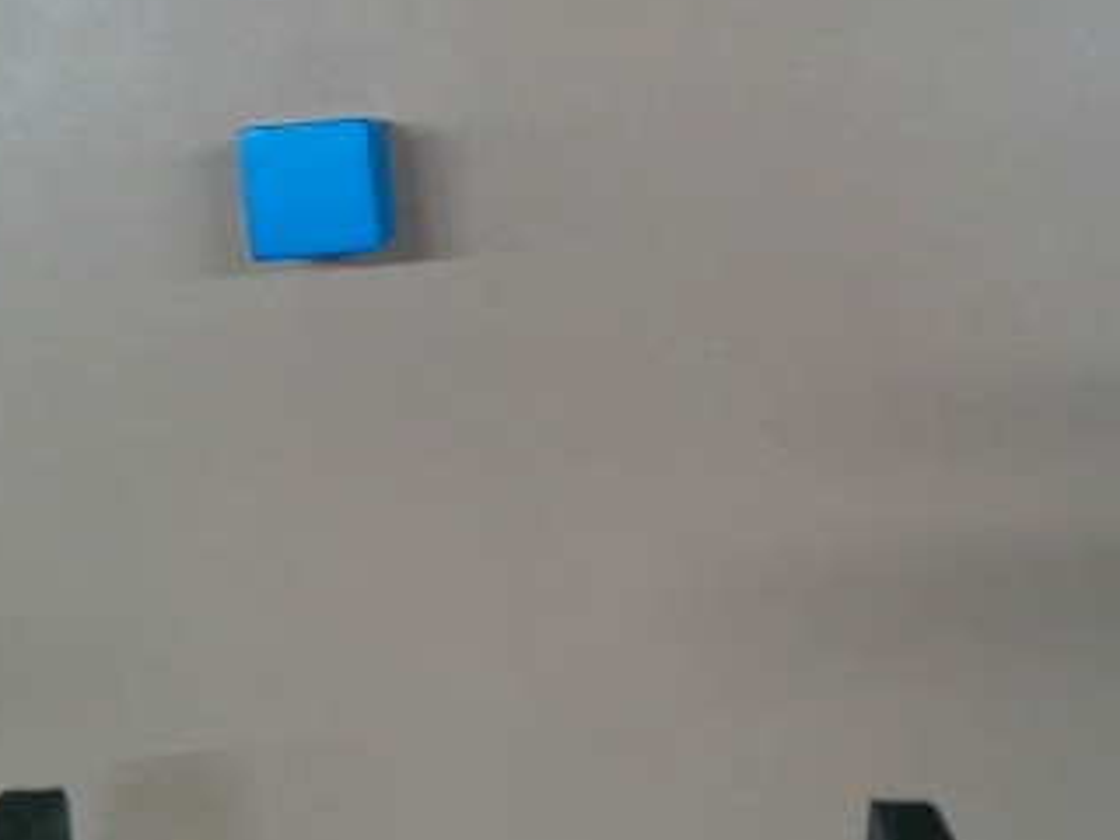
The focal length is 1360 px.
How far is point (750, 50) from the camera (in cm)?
54.0
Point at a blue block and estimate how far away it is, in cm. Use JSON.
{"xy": [320, 176], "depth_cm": 50.0}
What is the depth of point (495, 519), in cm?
57.1
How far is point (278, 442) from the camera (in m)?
0.57
